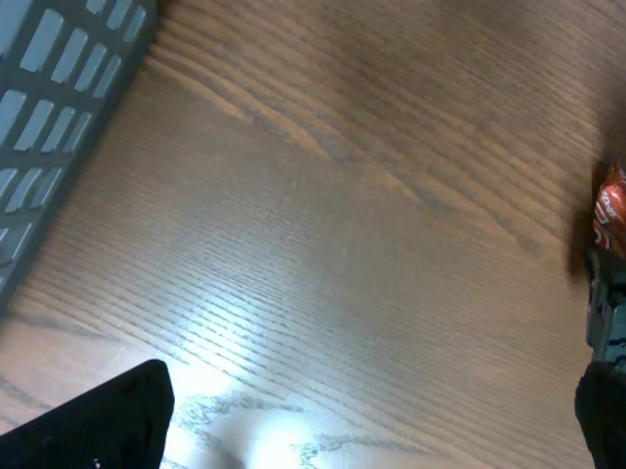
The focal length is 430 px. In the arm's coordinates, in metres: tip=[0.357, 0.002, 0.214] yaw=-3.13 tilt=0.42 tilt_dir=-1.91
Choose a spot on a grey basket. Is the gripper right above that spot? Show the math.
Grey basket: pixel (47, 52)
Going straight down, the gripper lands at: (326, 260)
Offset right in the picture ≈ -0.126 m
Offset up in the picture ≈ 0.106 m
Picture right, in the arm's axes = (cos(yaw), sin(yaw)) = (cos(-3.13), sin(-3.13)) = (-1.000, -0.012)
Picture up, in the arm's axes = (-sin(yaw), cos(yaw)) = (0.012, -1.000)
Move = offset right × picture right + offset up × picture up = -0.126 × (-1.000, -0.012) + 0.106 × (0.012, -1.000) = (0.127, -0.104) m
Goal = tip + move = (0.357, 0.002) + (0.127, -0.104) = (0.484, -0.102) m
Distance to move = √(0.127² + (-0.104)²) = 0.164 m
Lined up (within 0.02 m)? 0.164 ≥ 0.02, so no
